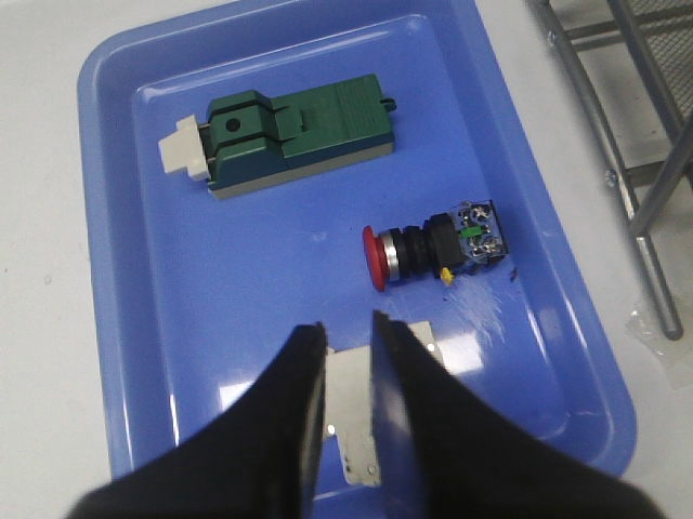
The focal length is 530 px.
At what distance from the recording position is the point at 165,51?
14.08 inches

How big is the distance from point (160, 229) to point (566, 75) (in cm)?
28.2

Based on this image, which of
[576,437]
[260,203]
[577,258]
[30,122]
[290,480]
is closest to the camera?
[290,480]

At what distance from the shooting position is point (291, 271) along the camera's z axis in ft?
1.067

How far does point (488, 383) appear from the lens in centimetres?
29.5

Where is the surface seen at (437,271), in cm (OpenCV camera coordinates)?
(5.1, 2.0, 29.6)

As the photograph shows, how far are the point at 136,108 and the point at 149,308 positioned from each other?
14.2cm

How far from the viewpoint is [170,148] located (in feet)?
1.033

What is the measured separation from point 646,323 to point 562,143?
0.388ft

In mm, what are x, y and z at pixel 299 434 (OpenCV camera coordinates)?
(-7, 30, 81)

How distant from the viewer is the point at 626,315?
11.88 inches

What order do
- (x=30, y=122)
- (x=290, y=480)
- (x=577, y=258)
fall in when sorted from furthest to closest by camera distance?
1. (x=30, y=122)
2. (x=577, y=258)
3. (x=290, y=480)

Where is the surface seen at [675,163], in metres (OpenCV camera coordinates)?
(0.150, -0.033, 0.245)

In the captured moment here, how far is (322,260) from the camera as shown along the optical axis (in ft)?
1.069

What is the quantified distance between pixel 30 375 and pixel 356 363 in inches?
8.12

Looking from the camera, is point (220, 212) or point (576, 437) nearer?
point (576, 437)

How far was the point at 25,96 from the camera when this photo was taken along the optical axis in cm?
38.8

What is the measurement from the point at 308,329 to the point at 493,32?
0.317 metres

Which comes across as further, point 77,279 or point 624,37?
point 77,279

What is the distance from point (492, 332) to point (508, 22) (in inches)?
8.42

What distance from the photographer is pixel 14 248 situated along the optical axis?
0.353m

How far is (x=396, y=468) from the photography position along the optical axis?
85 millimetres

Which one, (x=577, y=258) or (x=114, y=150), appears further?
(x=114, y=150)
